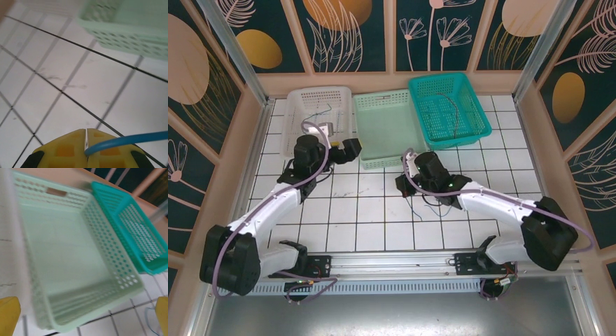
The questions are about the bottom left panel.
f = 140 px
Do we move right or left to line up with the pale green basket located at (104, 245)?
I'd say right.
How much more must the gripper move forward for its fingers to be level with the pale green basket located at (104, 245)?
About 32.5 cm, forward only.
